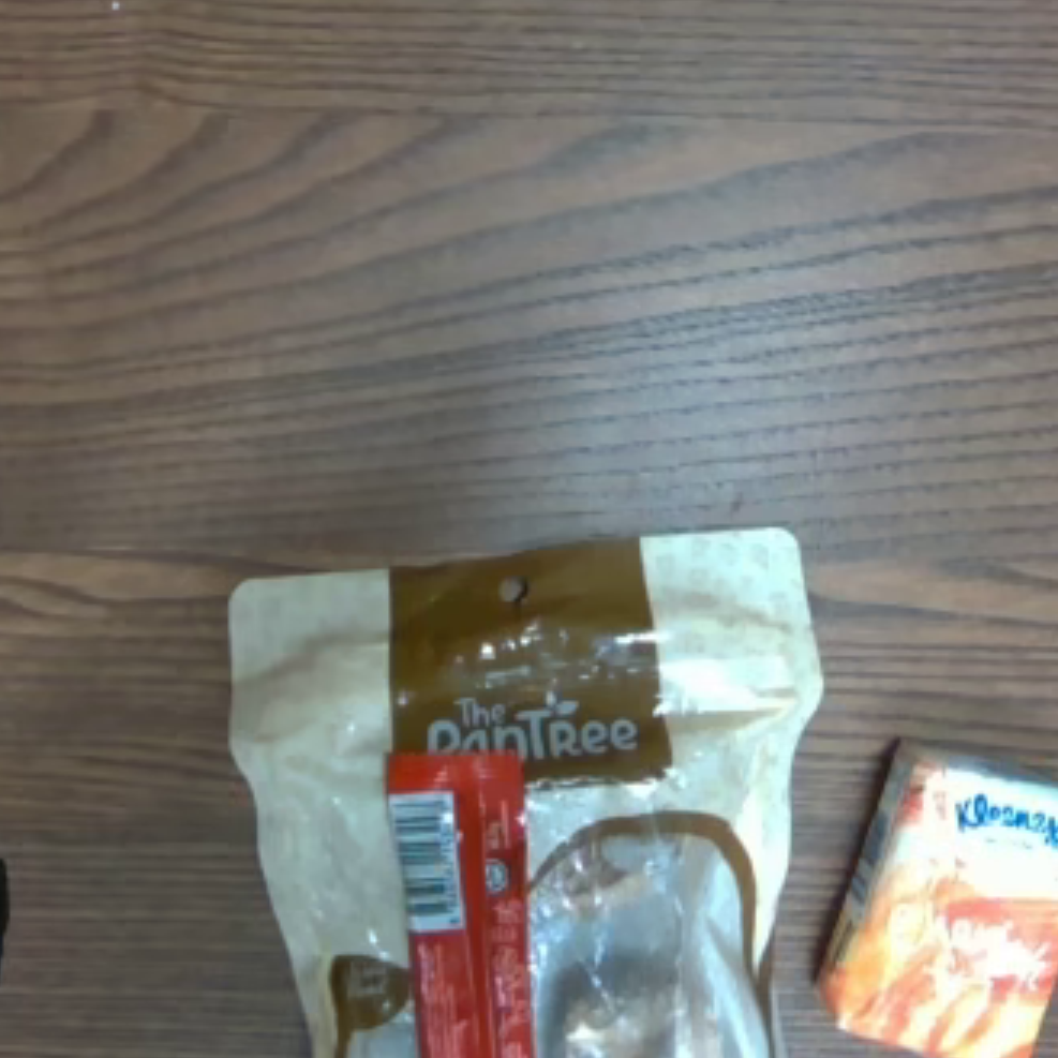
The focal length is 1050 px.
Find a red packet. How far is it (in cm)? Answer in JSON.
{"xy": [455, 795], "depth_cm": 25.3}
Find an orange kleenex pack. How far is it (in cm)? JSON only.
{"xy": [982, 837], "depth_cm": 26.4}
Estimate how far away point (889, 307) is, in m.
0.289
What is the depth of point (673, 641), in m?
0.274
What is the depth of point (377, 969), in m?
0.268
